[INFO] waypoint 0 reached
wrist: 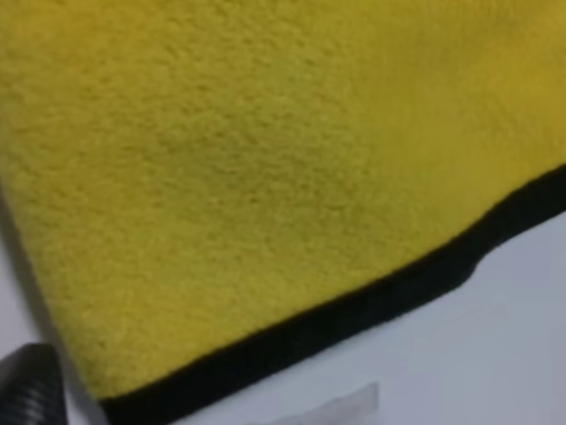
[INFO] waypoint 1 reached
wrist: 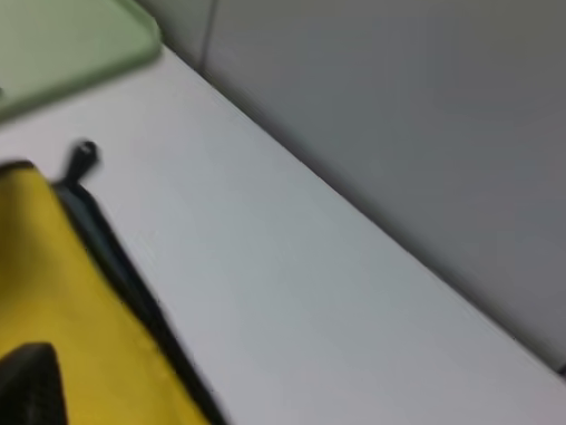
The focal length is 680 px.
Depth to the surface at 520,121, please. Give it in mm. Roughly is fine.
Roughly 415 mm.
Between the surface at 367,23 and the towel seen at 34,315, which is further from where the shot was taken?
The surface at 367,23 is the more distant one.
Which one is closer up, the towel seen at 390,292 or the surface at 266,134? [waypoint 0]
Looks like the surface at 266,134.
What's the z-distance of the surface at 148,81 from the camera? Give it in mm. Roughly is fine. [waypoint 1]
That's 524 mm.
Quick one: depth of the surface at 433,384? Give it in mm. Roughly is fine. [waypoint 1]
429 mm, roughly.
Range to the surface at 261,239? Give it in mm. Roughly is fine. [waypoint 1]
Its depth is about 461 mm.
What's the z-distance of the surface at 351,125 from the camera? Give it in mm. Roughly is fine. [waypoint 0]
About 133 mm from the camera.
